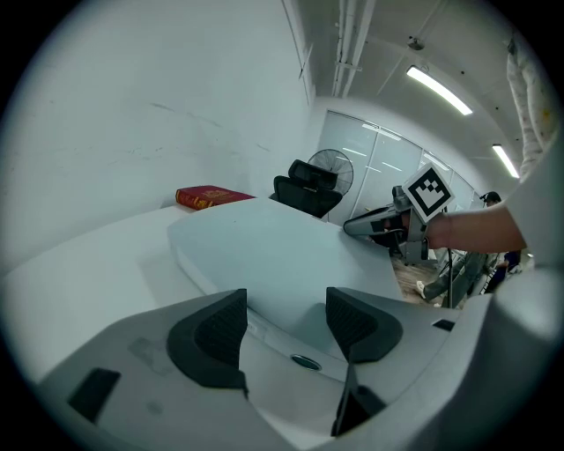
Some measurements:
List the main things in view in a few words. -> Grippers, pale flat-topped object, red book, office chair, fan, ceiling lights, person's arm
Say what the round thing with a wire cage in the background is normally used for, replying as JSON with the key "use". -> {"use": "moving air to cool a room"}
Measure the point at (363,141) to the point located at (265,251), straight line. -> My estimate is 2879 mm.
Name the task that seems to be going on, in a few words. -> Handling a pale flat-topped object with two grippers
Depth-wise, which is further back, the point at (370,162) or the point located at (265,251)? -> The point at (370,162).
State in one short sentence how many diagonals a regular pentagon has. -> A regular pentagon has five diagonals.
